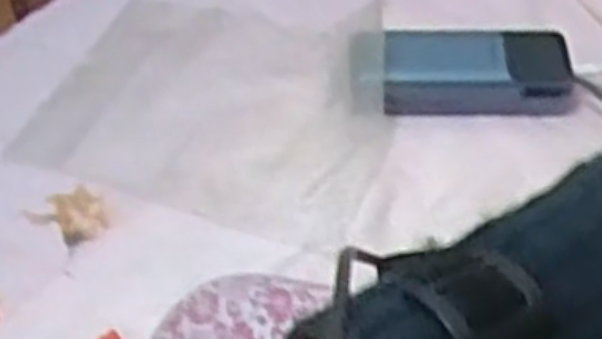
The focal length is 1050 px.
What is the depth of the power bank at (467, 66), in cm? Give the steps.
Opposite edges: (384, 72), (573, 72)
Real span ≈ 13.5 cm
Span in pixels = 573 - 384 = 189 px
Depth = focal length · real span / span in pixels = 1050 · 13.5 / 189 = 75.0 cm
